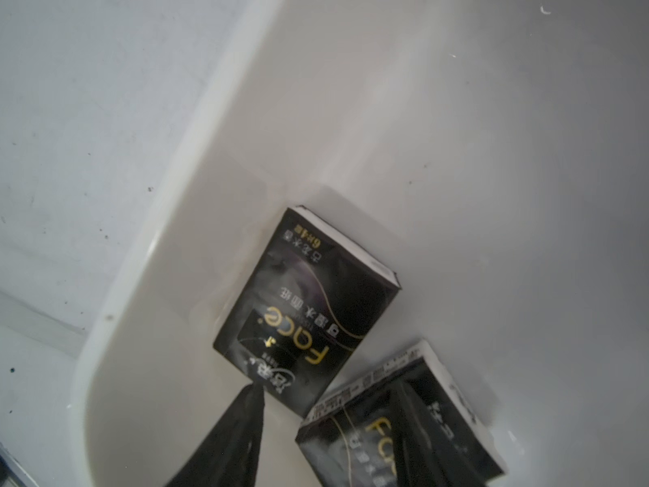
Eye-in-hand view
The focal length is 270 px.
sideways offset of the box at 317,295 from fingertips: left: 0.5 cm
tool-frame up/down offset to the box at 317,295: up: 3.1 cm
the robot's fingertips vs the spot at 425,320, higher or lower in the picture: lower
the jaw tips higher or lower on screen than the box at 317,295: lower
